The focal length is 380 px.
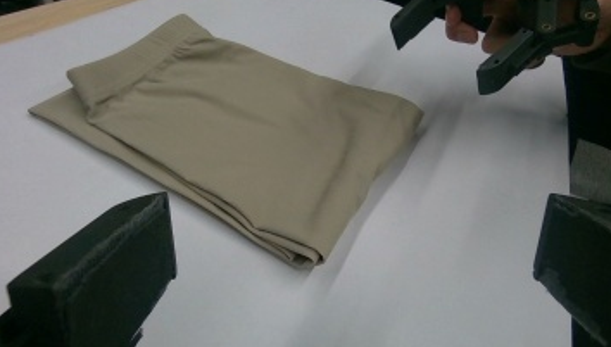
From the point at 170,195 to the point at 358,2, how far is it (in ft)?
1.41

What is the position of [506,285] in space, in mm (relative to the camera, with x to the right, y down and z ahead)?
(130, 72, 234)

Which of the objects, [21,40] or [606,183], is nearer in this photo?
[21,40]

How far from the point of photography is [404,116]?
32.2cm

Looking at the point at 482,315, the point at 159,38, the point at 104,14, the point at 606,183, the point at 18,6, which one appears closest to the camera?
the point at 482,315

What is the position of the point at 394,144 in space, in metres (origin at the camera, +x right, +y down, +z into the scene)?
(0.072, -0.023, 0.300)

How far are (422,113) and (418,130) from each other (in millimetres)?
18

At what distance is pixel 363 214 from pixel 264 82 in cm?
14.7

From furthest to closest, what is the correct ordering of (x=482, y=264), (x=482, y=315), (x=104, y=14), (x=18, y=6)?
(x=18, y=6), (x=104, y=14), (x=482, y=264), (x=482, y=315)

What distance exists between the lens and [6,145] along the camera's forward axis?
267 millimetres

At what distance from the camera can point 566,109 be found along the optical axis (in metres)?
0.41

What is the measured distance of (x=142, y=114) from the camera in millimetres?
297

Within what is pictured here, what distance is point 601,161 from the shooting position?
4.848ft

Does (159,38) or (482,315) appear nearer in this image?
(482,315)

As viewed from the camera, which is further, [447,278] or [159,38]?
[159,38]

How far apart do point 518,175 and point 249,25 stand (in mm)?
334

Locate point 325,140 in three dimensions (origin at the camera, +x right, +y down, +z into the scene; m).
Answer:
(0.016, -0.026, 0.295)

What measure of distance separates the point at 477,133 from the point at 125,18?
392 mm

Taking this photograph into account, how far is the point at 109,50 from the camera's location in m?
0.37

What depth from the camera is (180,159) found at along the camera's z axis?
26.7 cm

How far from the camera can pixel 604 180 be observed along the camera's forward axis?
139.7 centimetres

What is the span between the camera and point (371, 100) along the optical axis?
0.33 meters

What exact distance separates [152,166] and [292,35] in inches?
10.11
